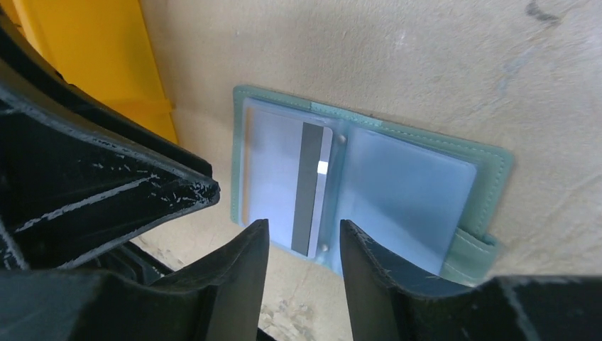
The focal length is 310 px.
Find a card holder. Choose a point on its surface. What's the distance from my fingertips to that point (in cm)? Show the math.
Where the fingertips would meet: at (302, 229), depth: about 14.8 cm
Card holder: at (310, 149), depth: about 17.5 cm
Ahead = object depth - fingertip depth = 17.5 - 14.8 = 2.7 cm
Right of the fingertips: about 0.4 cm
Down from the fingertips: about -4.0 cm
Distance = sqrt(ahead^2 + right^2 + down^2) = sqrt(2.7^2 + 0.4^2 + (-4.0)^2) = 4.8 cm
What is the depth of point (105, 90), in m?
0.20
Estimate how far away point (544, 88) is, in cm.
11.8
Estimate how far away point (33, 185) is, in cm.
11.7
